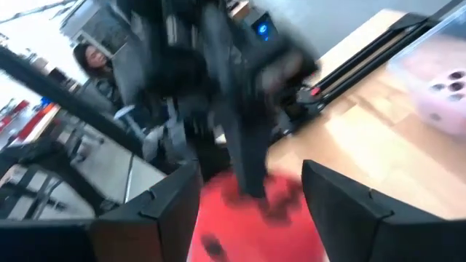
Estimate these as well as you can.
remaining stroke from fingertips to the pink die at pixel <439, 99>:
267 mm
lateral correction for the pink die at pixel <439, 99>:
right
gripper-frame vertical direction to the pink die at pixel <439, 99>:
down
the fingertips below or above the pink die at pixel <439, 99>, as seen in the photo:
below
